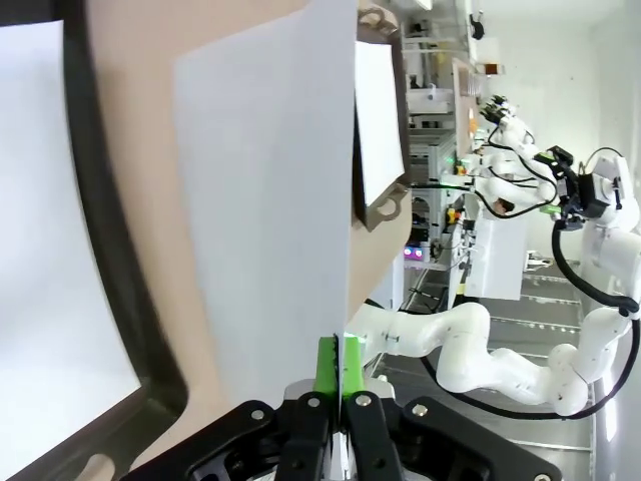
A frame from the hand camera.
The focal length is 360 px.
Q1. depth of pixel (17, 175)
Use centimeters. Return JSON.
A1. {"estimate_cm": 16.8}

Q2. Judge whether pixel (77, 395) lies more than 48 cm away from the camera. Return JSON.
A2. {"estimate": false}

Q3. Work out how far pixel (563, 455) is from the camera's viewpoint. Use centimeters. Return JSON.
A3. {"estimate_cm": 249.5}

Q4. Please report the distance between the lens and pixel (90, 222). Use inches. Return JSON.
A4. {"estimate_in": 8.7}

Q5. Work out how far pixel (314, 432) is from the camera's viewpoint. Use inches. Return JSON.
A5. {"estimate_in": 3.5}

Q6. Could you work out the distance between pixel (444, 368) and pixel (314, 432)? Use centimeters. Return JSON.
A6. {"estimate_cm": 81.5}

